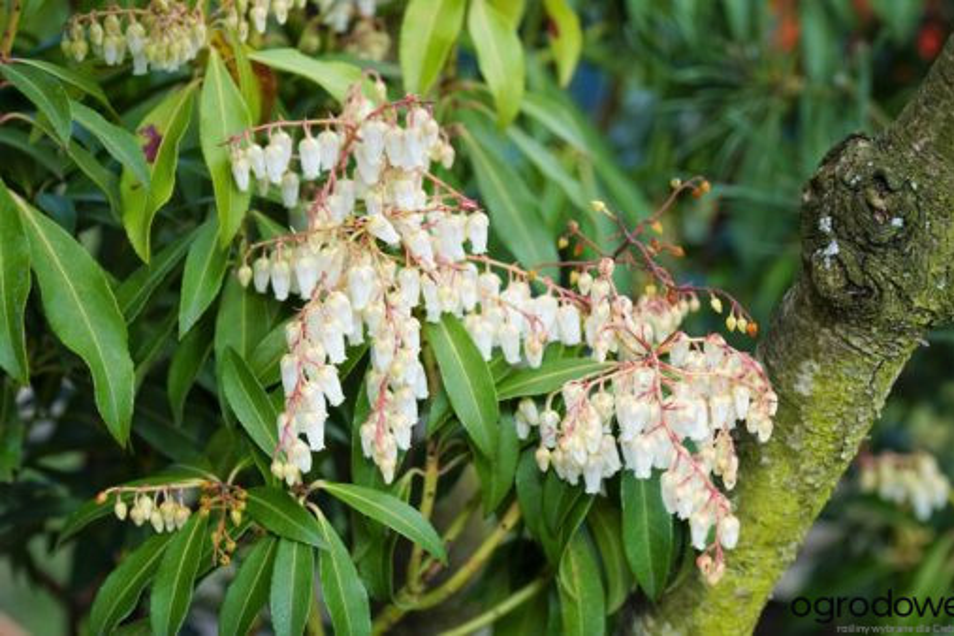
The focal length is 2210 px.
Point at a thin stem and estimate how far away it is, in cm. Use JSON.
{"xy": [424, 512], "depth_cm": 56.0}
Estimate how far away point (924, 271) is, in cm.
51.9
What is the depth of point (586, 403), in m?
0.515
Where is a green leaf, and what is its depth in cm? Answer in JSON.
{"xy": [83, 315], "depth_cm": 52.9}
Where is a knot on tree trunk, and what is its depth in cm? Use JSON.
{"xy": [900, 241], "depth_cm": 51.7}
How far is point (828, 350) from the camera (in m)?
0.536
